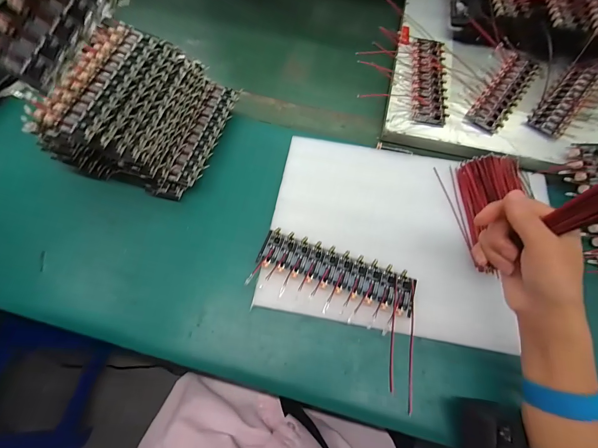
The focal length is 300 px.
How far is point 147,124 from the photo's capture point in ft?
1.11

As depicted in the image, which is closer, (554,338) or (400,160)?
(554,338)

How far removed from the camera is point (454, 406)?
10.67 inches

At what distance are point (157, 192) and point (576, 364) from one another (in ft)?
1.38

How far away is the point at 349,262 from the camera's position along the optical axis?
0.32 metres

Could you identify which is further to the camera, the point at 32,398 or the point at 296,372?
the point at 32,398

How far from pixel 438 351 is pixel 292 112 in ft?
1.13

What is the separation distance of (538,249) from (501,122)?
24.6cm

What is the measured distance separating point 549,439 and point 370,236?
21.6 centimetres

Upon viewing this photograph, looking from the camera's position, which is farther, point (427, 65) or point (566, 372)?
point (427, 65)

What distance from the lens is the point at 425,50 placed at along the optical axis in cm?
44.9

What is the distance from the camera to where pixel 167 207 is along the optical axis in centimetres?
37.0

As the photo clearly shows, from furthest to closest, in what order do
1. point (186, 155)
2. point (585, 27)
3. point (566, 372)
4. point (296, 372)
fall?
point (585, 27) → point (186, 155) → point (296, 372) → point (566, 372)

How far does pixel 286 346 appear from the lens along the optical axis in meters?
0.30

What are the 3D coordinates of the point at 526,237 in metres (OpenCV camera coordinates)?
(0.174, 0.011, 0.232)

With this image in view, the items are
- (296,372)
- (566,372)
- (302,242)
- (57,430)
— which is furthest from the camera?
(57,430)

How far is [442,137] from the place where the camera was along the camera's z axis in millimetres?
385

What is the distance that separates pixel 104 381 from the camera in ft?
3.04

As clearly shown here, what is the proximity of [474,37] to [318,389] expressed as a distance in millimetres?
551

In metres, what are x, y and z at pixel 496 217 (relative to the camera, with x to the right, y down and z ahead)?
(0.166, -0.006, 0.255)

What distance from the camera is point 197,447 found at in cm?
33.1

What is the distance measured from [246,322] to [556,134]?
0.45 metres

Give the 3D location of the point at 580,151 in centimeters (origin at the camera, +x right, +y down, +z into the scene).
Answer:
(34.4, -8.9, 37.0)
